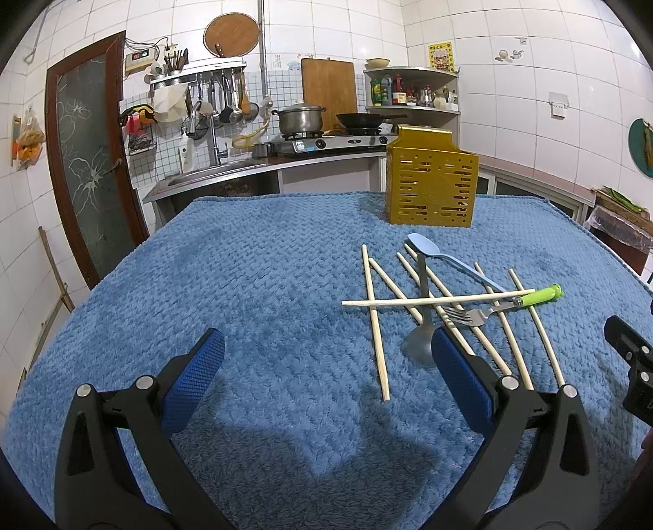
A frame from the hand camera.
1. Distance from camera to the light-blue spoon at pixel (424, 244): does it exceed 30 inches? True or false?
False.
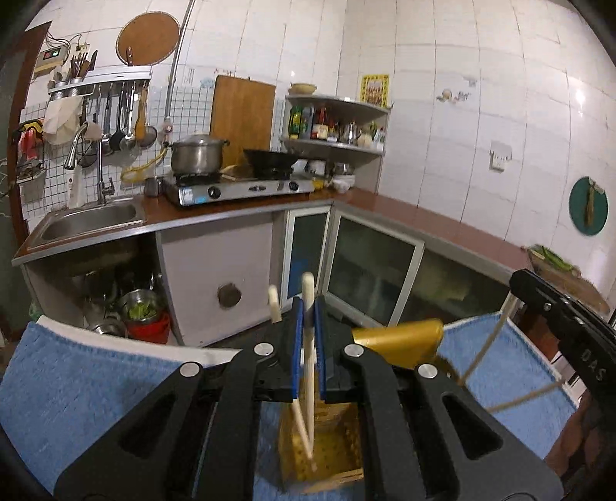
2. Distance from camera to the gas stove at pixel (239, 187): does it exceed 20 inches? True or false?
True.
